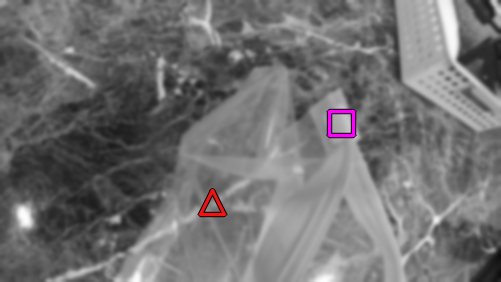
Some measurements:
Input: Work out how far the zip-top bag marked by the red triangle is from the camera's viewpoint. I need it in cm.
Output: The camera is 22.4 cm from the zip-top bag marked by the red triangle.
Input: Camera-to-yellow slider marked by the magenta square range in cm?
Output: The depth is 11.3 cm.
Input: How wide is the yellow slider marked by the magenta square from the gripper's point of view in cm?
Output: I'd estimate 1.1 cm.
